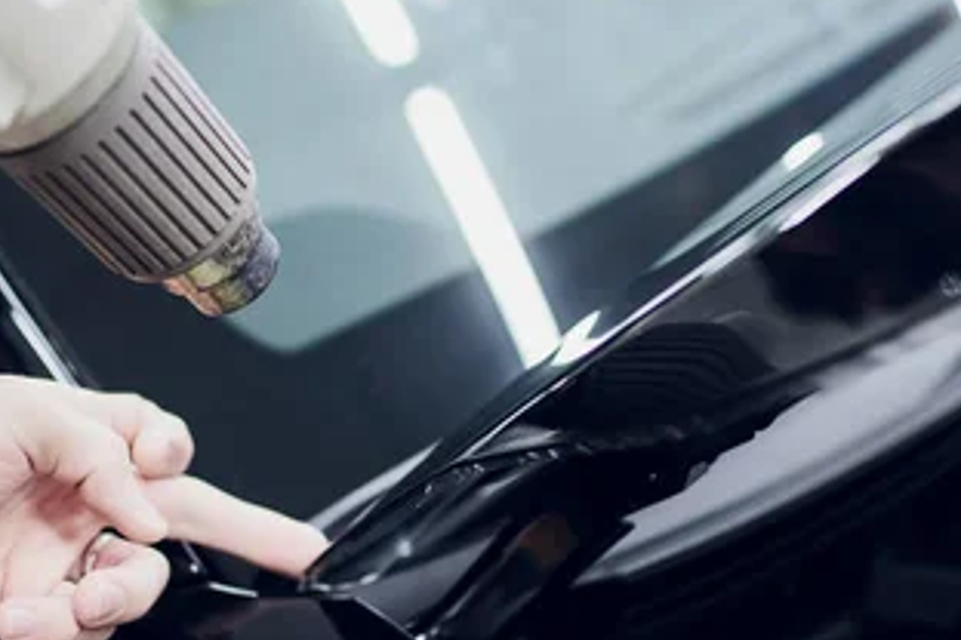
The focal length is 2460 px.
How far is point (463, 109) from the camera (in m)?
1.128
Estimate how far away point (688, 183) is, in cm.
113.7
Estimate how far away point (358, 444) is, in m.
1.064
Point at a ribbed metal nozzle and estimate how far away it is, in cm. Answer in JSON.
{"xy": [158, 186], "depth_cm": 88.0}
